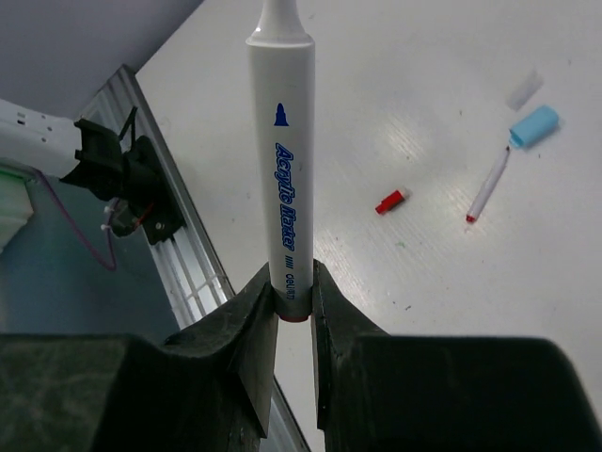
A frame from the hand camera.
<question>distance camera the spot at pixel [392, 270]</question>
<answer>412 millimeters.</answer>
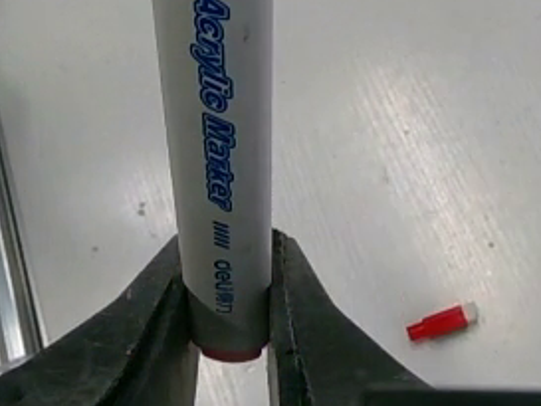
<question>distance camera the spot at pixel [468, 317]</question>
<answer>453 millimeters.</answer>
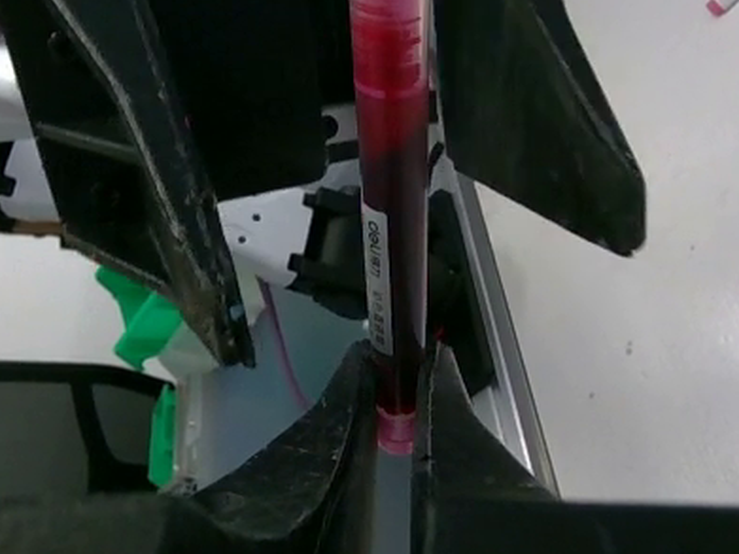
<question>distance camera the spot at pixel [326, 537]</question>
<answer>63 millimeters.</answer>
